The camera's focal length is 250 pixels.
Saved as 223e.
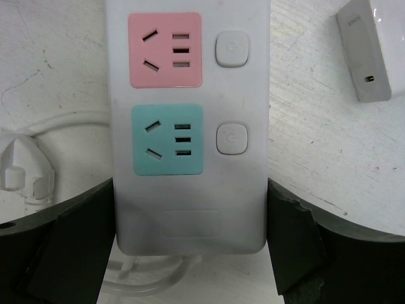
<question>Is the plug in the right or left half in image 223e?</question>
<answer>Right.</answer>
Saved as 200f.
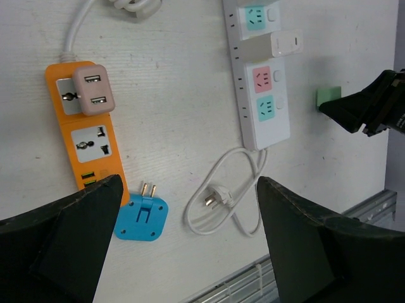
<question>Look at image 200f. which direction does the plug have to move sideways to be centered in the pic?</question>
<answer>Right.</answer>
